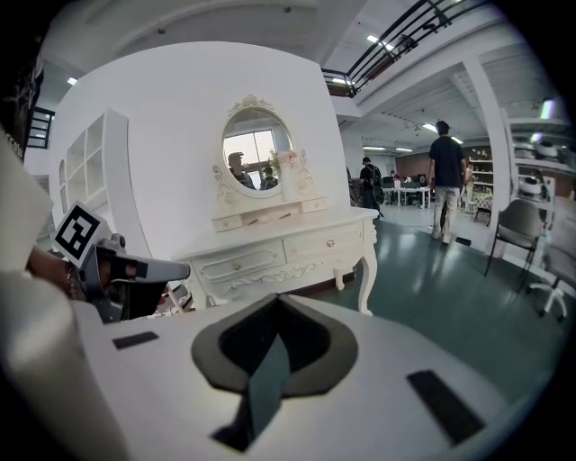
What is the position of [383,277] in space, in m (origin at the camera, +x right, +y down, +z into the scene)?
(1.002, 0.476, 1.142)

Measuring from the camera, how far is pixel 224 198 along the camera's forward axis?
2.673ft

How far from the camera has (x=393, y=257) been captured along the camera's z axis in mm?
1411

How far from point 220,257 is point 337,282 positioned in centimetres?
101.7

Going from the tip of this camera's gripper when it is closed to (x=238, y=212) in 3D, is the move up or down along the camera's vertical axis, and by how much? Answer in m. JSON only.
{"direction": "up", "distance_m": 0.154}

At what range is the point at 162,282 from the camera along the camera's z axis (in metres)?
0.142

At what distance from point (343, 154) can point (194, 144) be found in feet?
3.485

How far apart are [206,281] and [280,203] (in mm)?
565

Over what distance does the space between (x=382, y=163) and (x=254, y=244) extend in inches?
224.95

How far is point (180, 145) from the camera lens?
2.261ft

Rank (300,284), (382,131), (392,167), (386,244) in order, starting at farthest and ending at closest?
(392,167) → (382,131) → (386,244) → (300,284)

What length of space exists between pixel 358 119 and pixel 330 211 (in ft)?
10.522

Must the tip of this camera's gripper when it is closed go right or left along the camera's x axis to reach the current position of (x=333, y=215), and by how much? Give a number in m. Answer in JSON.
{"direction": "right", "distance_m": 0.252}

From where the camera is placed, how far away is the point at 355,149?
3644 mm

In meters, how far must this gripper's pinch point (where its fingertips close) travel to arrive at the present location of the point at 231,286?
0.514

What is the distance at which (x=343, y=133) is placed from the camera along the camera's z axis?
11.268 feet

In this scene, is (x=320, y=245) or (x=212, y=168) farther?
(x=212, y=168)

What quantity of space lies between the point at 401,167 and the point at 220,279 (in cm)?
597.3

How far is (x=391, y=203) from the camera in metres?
4.027

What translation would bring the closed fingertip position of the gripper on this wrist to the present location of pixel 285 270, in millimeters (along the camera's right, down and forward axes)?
(15, 124, 475)

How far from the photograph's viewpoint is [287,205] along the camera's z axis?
849 millimetres

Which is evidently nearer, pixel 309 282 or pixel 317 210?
pixel 317 210

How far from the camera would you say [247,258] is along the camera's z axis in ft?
1.735

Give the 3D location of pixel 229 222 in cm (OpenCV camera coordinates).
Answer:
(-31.7, -4.3, 75.3)

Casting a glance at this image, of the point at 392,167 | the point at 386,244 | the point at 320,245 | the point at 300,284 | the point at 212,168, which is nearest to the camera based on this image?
the point at 320,245

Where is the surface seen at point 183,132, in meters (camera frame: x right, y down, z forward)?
(-0.677, -0.657, 0.670)

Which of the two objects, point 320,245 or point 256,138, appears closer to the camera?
point 320,245
